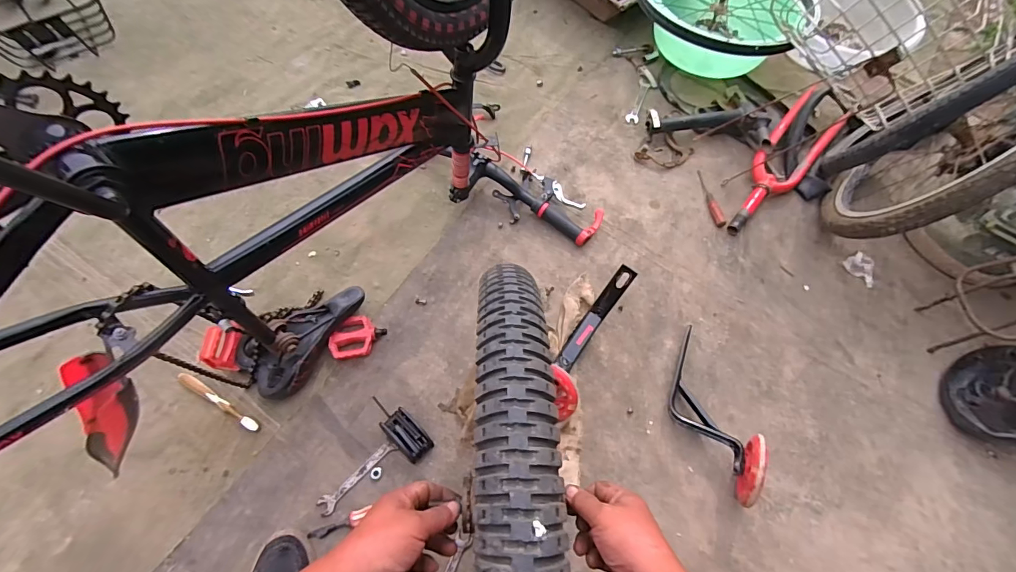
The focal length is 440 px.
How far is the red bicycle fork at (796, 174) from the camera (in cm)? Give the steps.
Opposite edges: (832, 94), (727, 226)
Real size ≈ 35.8 cm
Size in pixels = √((832 − 727)² + (226 − 94)²) = 169 px
Distance from the camera = focal length × real size / size in pixels = 440 × 35.8 / 169 = 93.2 cm
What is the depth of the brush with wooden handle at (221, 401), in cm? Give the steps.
Opposite edges: (179, 374), (259, 430)
Real size ≈ 16.4 cm
Size in pixels = √((259 − 179)² + (430 − 374)²) = 98 px
Distance from the camera = focal length × real size / size in pixels = 440 × 16.4 / 98 = 73.6 cm
